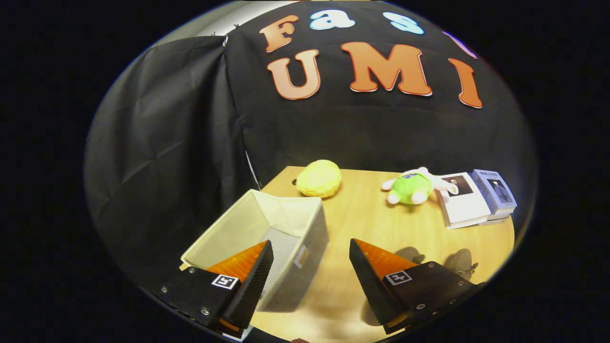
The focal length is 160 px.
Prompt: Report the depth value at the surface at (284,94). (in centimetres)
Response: 68.2cm

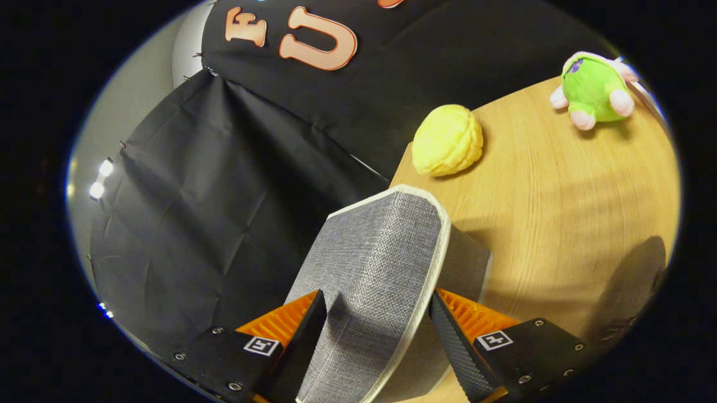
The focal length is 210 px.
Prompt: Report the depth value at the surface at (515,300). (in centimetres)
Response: 18.1cm

